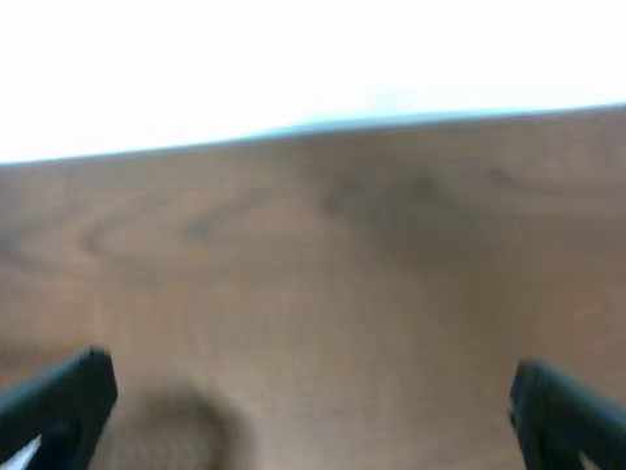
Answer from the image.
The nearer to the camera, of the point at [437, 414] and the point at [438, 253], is the point at [437, 414].
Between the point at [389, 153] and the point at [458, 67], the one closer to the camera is the point at [458, 67].
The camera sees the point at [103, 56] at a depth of 31.3 centimetres.
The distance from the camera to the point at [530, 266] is 38.6 centimetres.
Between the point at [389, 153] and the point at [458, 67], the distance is 10.7 centimetres.
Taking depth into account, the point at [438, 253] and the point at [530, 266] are 8.2 centimetres apart.
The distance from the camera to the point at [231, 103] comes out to 37.1 centimetres.
